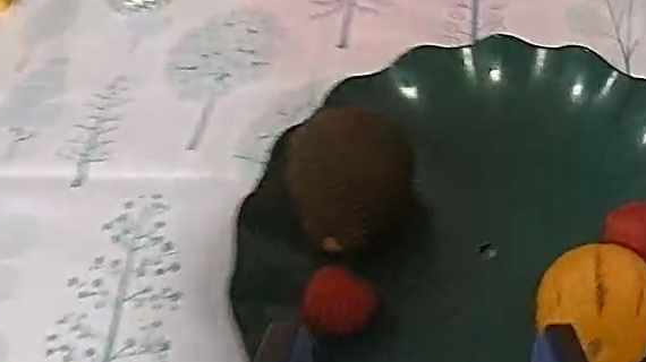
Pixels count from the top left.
If objects in the photo were listed from top to bottom, which of the brown fuzzy fruit @ x=350, y=162 or the yellow fruit @ x=596, y=290 would come later?
the yellow fruit
If the brown fuzzy fruit @ x=350, y=162's image x-coordinate (increasing rightward) were mistakenly reported using the yellow fruit @ x=596, y=290's, would the value be too small or too large?
too large
Suppose someone pokes the yellow fruit @ x=596, y=290 so it slides right in the picture; does it go toward the centre or away from the centre of the frame?
away from the centre
